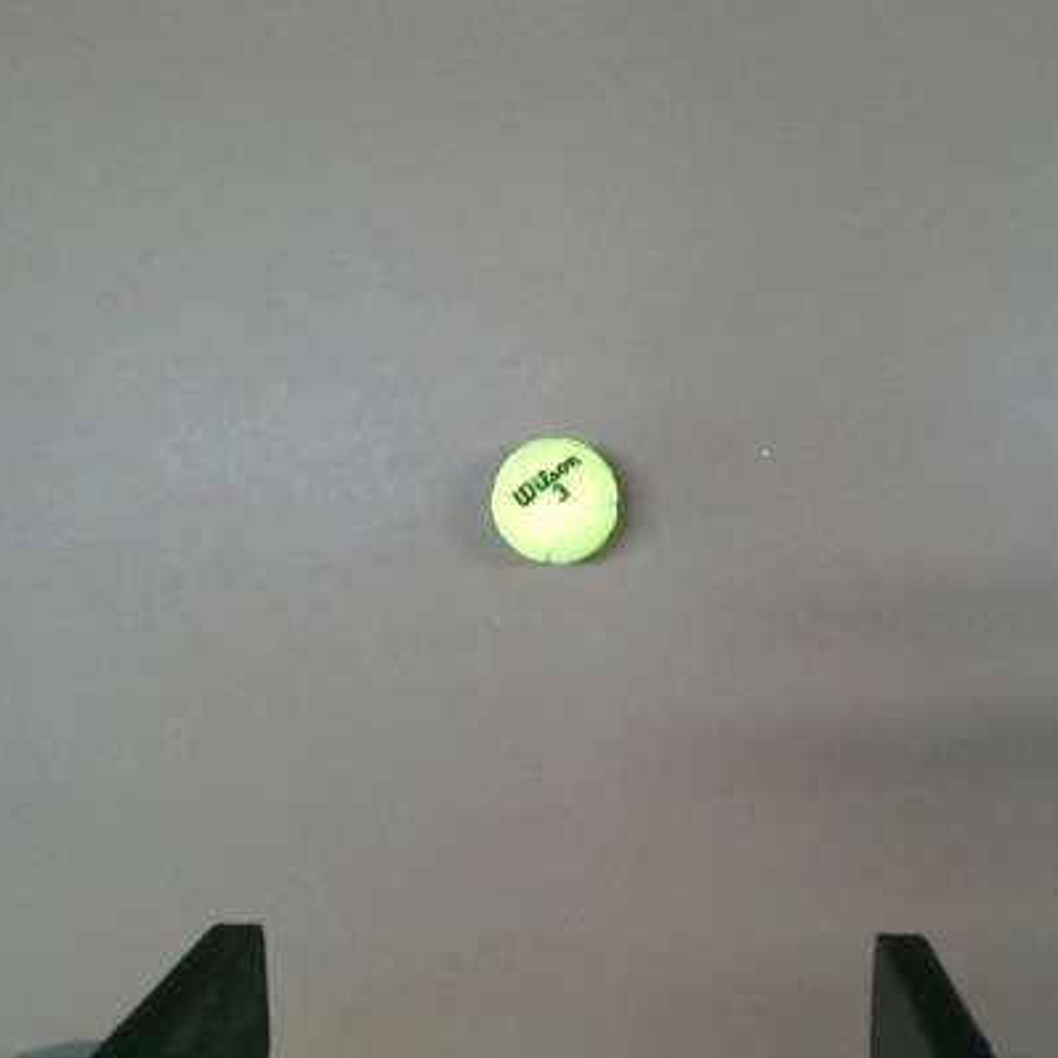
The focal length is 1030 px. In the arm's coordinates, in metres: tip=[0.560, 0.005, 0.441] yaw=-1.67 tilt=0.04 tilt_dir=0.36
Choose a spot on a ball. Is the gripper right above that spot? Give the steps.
Ball: at (554, 495)
Spot straight below the gripper: (632, 667)
Offset right in the picture ≈ -0.038 m
Offset up in the picture ≈ 0.098 m
Picture right, in the arm's axes = (cos(yaw), sin(yaw)) = (cos(-1.67), sin(-1.67)) = (-0.099, -0.995)
Picture up, in the arm's axes = (-sin(yaw), cos(yaw)) = (0.995, -0.099)
Move = offset right × picture right + offset up × picture up = -0.038 × (-0.099, -0.995) + 0.098 × (0.995, -0.099) = (0.101, 0.028) m
Goal = tip + move = (0.560, 0.005) + (0.101, 0.028) = (0.661, 0.033) m
Length of the move = √(0.101² + 0.028²) = 0.105 m
Lined up (within 0.02 m)? 0.105 ≥ 0.02, so no
